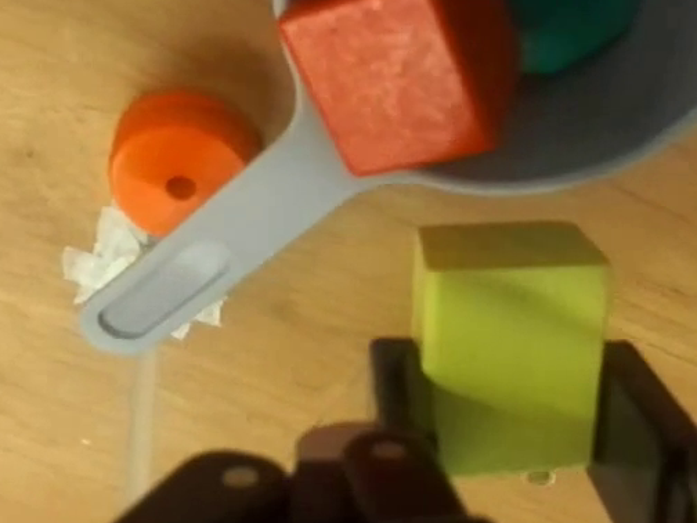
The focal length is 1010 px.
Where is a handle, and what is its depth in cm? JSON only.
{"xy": [291, 188], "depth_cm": 19.8}
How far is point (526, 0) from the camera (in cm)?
19.9
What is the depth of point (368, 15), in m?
0.16
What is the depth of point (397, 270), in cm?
29.0
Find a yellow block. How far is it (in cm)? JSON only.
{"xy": [512, 278], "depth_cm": 15.0}
